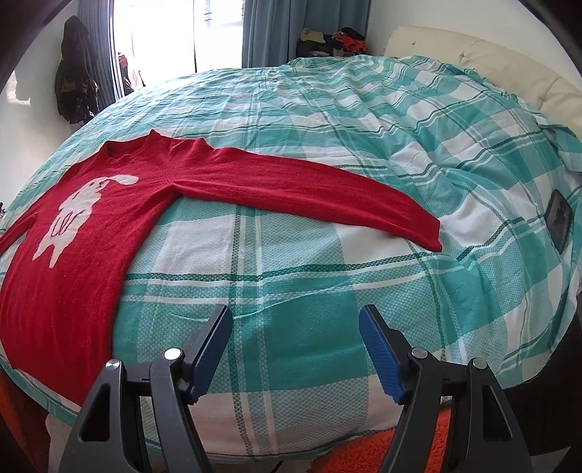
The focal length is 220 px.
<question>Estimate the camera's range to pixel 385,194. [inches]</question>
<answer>Around 10.1 in.</answer>
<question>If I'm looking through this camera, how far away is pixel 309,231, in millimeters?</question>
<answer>Approximately 217 mm.</answer>
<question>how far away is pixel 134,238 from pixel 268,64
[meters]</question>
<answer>Looks like 2.202 m.</answer>
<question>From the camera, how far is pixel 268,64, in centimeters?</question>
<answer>The depth is 155.9 cm.</answer>
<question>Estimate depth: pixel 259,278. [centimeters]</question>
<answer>About 18.0 cm.</answer>
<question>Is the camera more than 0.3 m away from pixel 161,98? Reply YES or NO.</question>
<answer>YES</answer>
